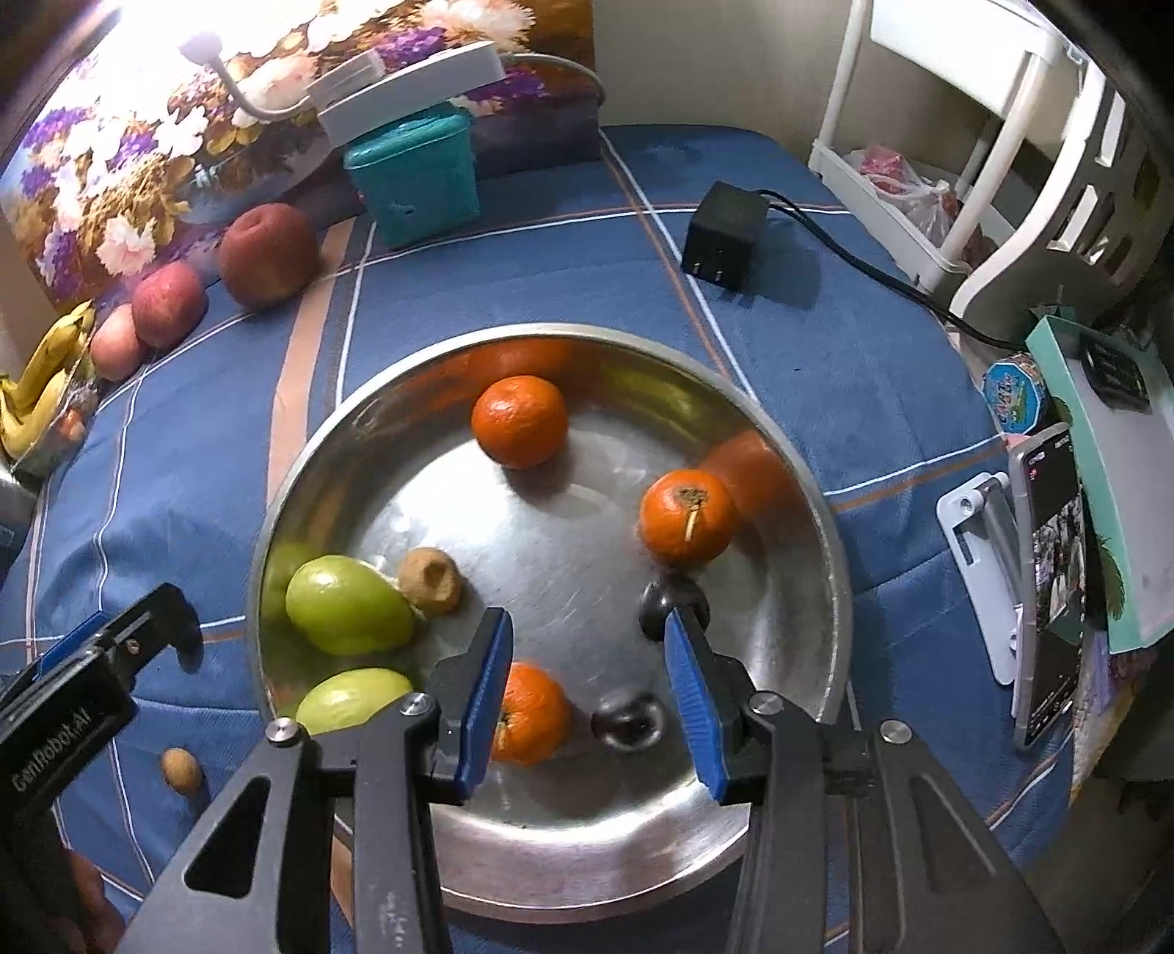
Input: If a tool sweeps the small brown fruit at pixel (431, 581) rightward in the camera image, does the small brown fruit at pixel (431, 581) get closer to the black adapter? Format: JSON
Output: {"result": "yes"}
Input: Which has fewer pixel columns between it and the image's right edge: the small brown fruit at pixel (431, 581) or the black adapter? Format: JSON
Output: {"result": "the black adapter"}
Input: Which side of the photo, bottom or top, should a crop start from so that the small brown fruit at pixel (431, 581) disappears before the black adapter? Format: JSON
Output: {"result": "bottom"}
